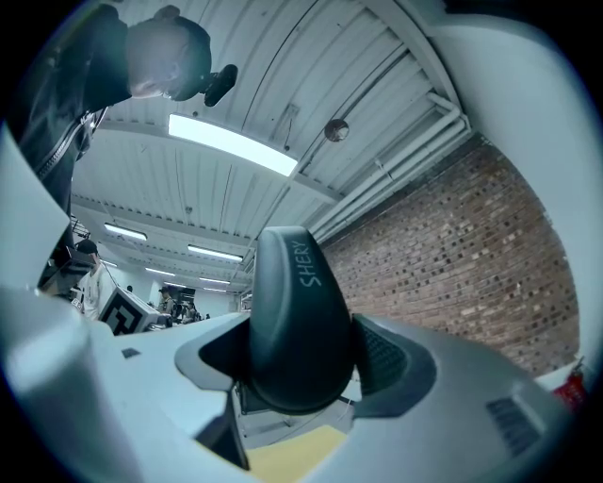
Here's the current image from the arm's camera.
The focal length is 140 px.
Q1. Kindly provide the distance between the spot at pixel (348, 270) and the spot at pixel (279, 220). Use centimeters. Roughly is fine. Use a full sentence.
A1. Measured in 3D, the distance from the spot at pixel (348, 270) to the spot at pixel (279, 220) is 146cm.

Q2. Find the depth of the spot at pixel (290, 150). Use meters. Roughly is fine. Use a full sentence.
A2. The spot at pixel (290, 150) has a depth from the camera of 1.40m.

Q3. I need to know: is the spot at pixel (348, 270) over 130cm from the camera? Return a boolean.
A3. true

